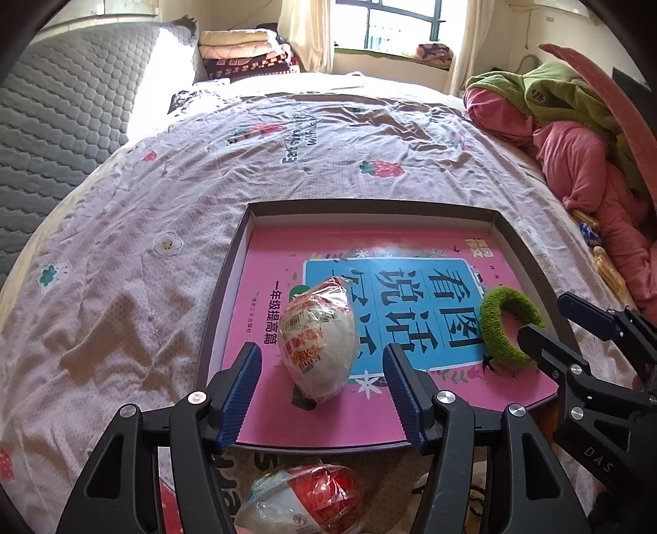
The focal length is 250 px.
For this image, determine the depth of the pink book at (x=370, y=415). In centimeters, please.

14.8 centimeters

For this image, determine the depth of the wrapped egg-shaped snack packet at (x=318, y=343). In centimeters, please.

13.1 centimeters

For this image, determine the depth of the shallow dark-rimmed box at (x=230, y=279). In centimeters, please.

20.3 centimeters

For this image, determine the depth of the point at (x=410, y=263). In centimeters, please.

23.5 centimeters

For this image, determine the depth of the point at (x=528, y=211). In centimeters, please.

32.7 centimeters

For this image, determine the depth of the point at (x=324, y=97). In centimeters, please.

61.5 centimeters

